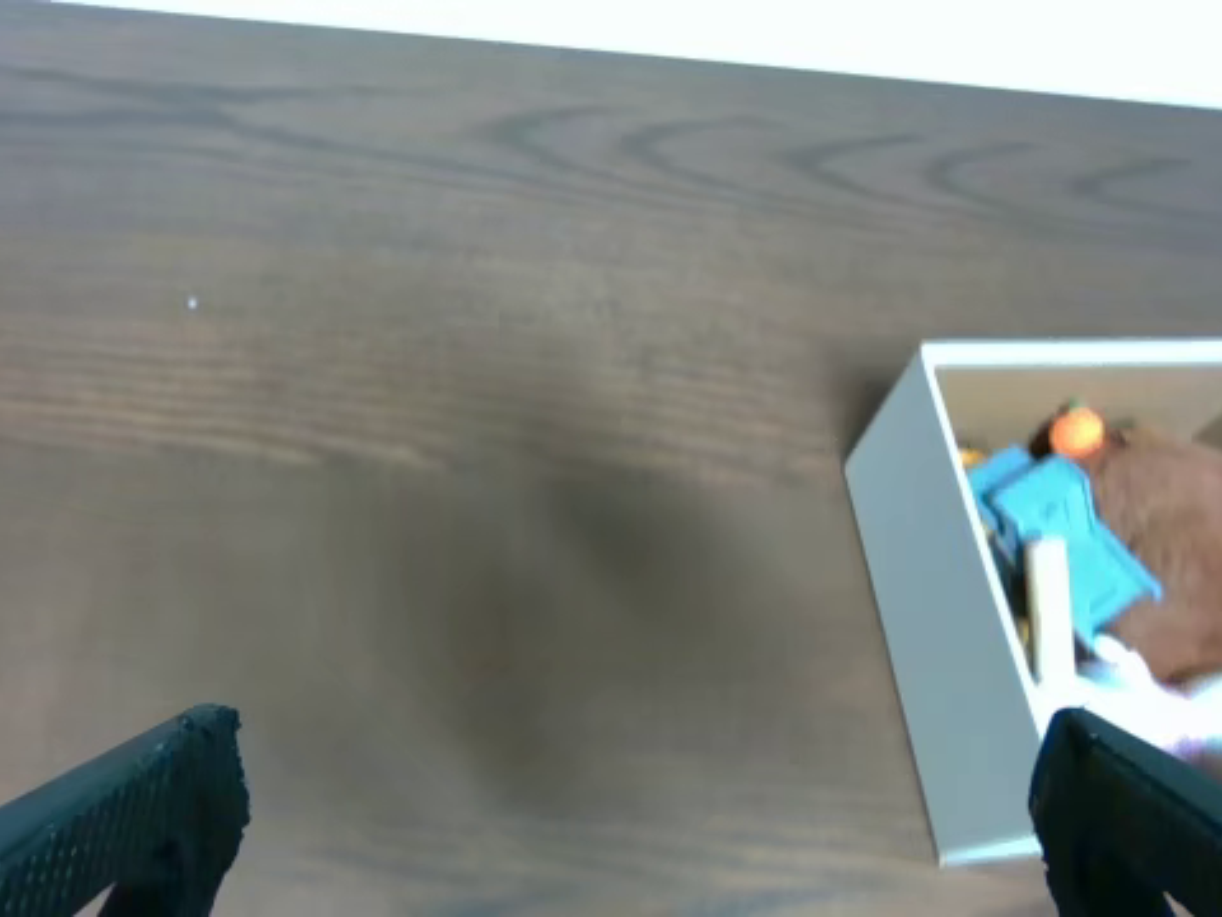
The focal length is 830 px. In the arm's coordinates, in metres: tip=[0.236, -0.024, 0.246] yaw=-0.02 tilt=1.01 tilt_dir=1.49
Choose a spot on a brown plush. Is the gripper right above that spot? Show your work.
Brown plush: at (1207, 520)
Spot straight below the gripper: (547, 903)
Gap right in the image ≈ 0.252 m
Gap up in the image ≈ 0.133 m
Image right, in the arm's axes = (cos(yaw), sin(yaw)) = (cos(-0.02), sin(-0.02)) = (1.000, -0.020)
Image up, in the arm's axes = (-sin(yaw), cos(yaw)) = (0.020, 1.000)
Move = gap right * image right + gap up * image up = 0.252 * (1.000, -0.020) + 0.133 * (0.020, 1.000) = (0.255, 0.128) m
Target = tip + move = (0.236, -0.024) + (0.255, 0.128) = (0.491, 0.104) m
Distance to move = sqrt(0.255^2 + 0.128^2) = 0.285 m
Lined up (within 0.02 m)? 0.285 >= 0.02, so no
